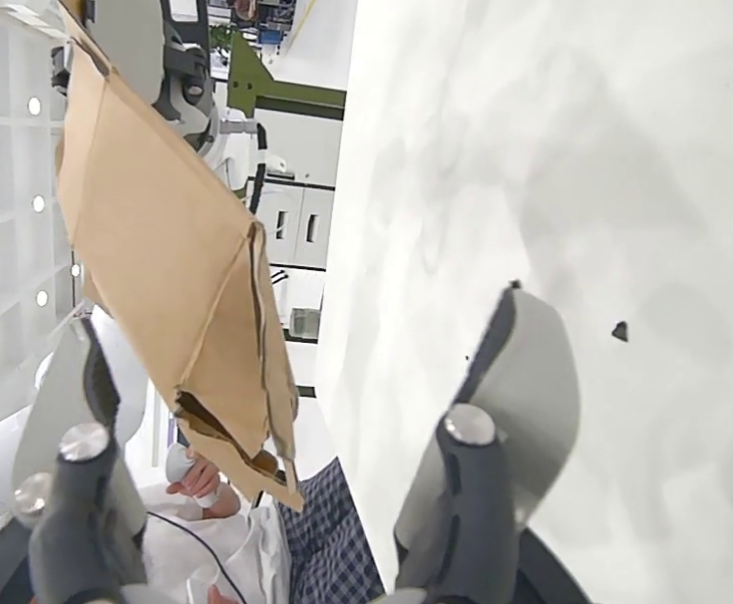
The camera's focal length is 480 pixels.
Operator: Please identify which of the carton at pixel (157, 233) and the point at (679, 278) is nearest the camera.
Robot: the carton at pixel (157, 233)
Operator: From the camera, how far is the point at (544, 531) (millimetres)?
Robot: 225 millimetres
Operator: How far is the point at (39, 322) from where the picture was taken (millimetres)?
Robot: 5692 millimetres
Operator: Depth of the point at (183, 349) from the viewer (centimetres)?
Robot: 15.0 centimetres
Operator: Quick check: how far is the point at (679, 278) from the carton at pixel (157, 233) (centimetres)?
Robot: 17.4 centimetres
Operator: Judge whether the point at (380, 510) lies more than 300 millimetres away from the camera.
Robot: yes
